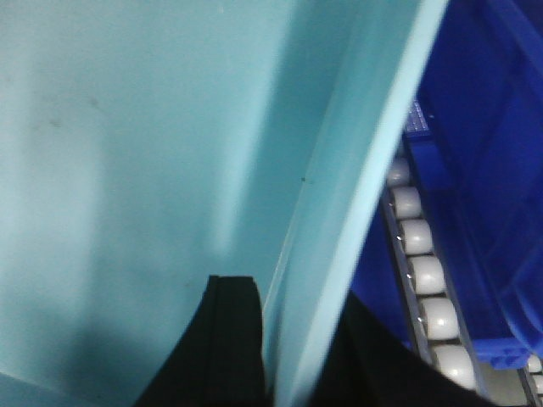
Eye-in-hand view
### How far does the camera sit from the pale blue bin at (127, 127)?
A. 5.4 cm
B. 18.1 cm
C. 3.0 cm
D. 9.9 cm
B

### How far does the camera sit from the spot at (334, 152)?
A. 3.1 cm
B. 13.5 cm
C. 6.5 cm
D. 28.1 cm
B

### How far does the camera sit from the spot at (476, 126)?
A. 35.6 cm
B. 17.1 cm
A

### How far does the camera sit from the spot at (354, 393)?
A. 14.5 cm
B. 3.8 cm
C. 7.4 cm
C

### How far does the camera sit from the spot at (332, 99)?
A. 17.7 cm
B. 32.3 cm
A

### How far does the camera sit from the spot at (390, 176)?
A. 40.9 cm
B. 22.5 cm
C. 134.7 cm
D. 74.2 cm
A

